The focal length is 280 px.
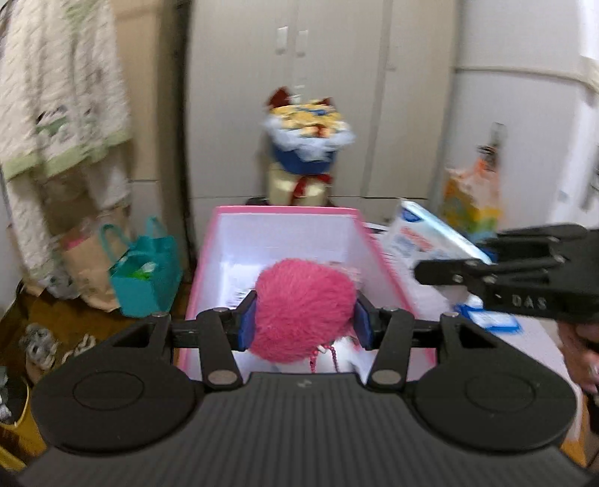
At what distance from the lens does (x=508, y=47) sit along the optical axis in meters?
0.626

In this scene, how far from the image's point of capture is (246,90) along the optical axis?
2.865 feet

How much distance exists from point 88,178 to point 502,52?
1653mm

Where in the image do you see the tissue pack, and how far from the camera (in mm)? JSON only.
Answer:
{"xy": [423, 240], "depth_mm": 186}

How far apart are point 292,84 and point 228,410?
1012 mm

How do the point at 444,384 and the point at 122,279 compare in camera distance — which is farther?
the point at 122,279

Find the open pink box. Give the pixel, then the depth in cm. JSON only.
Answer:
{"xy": [285, 214], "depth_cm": 40.4}

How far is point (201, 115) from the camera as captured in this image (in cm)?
88.3

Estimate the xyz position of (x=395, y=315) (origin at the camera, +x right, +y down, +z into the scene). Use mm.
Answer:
(36, 32, 99)

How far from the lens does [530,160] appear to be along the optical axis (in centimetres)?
63.9

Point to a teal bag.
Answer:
(144,274)

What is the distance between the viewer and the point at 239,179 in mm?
1032

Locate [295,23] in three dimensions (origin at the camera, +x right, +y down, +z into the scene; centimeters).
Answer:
(-2.4, -72.2, 77.4)

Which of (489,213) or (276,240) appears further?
(489,213)

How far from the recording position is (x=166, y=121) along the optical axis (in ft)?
3.389

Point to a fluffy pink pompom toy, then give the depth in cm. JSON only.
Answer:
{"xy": [303, 307], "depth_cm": 13.2}

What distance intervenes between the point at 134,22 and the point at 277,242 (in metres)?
1.071

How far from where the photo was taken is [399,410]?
47 mm

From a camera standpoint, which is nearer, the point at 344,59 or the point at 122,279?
the point at 122,279

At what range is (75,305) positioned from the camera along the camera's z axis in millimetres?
1013

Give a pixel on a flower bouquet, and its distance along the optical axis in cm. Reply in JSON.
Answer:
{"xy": [307, 150], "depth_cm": 73.5}

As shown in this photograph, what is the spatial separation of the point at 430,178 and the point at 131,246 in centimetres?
133.6
